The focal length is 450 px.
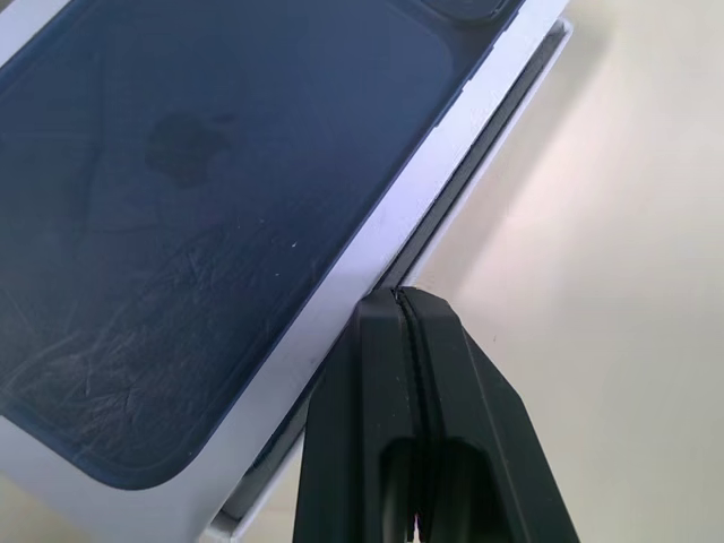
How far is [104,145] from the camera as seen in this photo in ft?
0.32

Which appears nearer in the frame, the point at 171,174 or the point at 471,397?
the point at 471,397

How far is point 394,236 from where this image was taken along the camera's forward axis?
9.6cm

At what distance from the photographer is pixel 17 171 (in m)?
0.10

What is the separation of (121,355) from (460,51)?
10.2cm

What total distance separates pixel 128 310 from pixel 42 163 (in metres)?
0.04

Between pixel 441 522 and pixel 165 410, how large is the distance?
0.05 meters

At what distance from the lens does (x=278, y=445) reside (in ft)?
0.31

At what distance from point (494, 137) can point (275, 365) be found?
3.08 inches

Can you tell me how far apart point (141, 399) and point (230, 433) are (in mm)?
18

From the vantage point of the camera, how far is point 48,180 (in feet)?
0.31

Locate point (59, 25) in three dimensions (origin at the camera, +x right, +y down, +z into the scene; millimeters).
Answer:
(-73, -60, 108)

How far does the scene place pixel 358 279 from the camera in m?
0.09

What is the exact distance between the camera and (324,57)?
0.11 metres

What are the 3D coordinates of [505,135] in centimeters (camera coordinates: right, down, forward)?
(3.9, -3.6, 11.7)

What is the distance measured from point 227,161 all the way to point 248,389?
0.05m

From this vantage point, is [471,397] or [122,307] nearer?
[471,397]

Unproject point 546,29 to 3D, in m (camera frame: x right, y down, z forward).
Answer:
(0.048, -0.061, 0.112)

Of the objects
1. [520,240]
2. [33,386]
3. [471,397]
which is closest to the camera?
[471,397]

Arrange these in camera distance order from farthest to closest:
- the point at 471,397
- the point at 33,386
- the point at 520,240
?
1. the point at 520,240
2. the point at 33,386
3. the point at 471,397

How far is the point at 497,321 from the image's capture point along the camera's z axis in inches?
4.96

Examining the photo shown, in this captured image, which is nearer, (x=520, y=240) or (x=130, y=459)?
(x=130, y=459)

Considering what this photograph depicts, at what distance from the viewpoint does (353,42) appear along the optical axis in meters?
0.11
